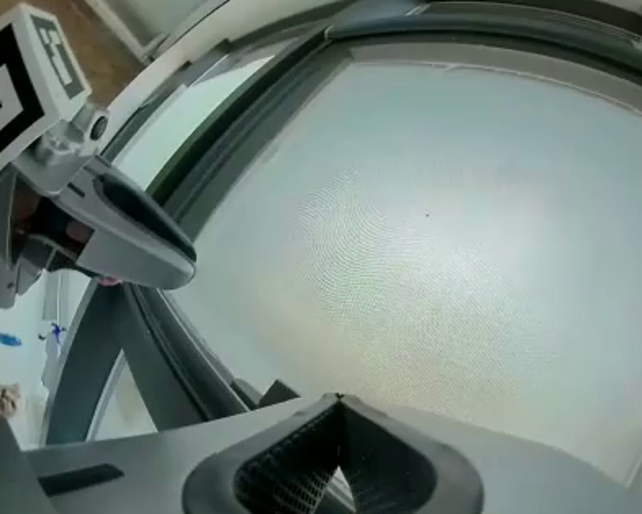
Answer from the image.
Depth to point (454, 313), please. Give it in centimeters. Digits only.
24.0
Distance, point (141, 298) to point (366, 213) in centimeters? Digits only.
41.2
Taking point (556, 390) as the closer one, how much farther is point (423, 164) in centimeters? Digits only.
18.7
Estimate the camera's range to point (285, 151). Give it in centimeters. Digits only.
50.7
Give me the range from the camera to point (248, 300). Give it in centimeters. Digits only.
36.8
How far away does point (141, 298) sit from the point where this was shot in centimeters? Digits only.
39.2
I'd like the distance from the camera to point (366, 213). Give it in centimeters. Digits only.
34.9
